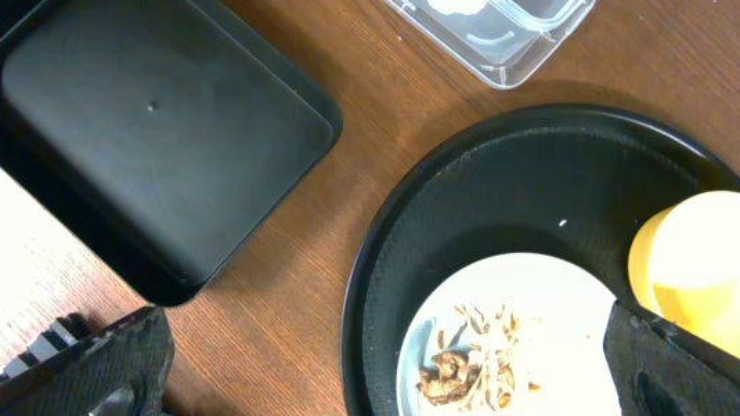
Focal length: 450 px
Operator: If the camera swivels sideways, in which direction, left or right, is the pale plate located at column 552, row 292 lost before it is ever centred?
Robot: Left.
Operator: Should a centred tool travel towards or away from the right side of the frame to grab the round black tray located at column 549, row 180?
Robot: Towards.
Operator: Would the NumPy slice img[:, :img.shape[1] // 2] include the yellow bowl located at column 718, row 266?
Robot: No.
Operator: To find the pale plate located at column 552, row 292 in a copy of this photo flipped top-to-bottom, should you look on the right or left?
Robot: Right.
